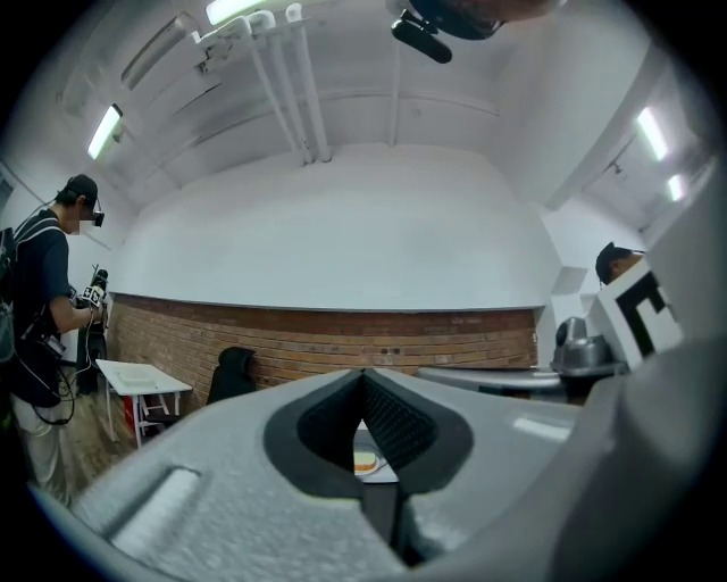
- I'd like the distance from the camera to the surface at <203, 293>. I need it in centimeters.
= 99.8
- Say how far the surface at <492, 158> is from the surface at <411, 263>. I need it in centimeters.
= 176.6
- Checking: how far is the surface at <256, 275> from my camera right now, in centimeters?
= 102.1
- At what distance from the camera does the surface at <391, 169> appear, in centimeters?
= 130.3
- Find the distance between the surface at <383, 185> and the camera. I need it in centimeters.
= 123.4
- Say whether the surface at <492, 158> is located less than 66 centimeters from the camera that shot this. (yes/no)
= no
